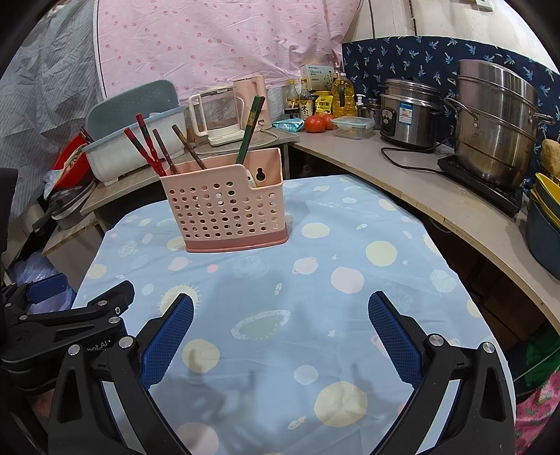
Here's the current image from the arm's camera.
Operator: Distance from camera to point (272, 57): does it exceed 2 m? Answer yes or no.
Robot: No
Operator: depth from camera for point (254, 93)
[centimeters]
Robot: Measured from the camera, point (254, 93) is 73.2 cm away.
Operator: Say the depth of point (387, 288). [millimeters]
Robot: The range from the camera to point (387, 288) is 271 mm.
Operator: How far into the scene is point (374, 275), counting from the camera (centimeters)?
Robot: The depth of point (374, 275) is 29.2 cm.
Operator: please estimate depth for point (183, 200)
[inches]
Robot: The estimated depth of point (183, 200) from the camera is 12.2 in.
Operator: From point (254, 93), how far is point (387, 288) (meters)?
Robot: A string stretched from point (254, 93) to point (387, 288) would measure 0.832 m.
